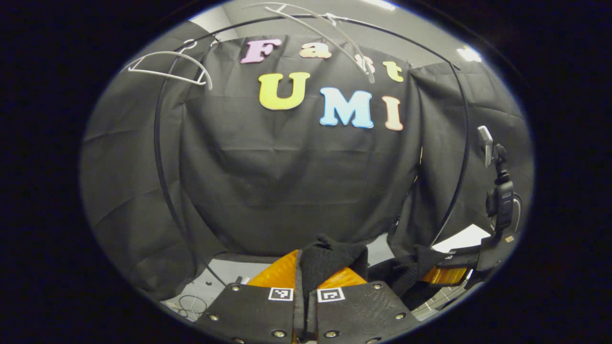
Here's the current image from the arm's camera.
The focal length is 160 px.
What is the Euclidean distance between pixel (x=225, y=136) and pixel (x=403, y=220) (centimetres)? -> 153.8
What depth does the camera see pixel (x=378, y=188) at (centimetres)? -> 99.1
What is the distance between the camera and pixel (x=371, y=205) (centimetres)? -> 102.4
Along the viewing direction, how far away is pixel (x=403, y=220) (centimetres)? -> 110.1
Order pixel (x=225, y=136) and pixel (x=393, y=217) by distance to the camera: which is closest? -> pixel (x=225, y=136)
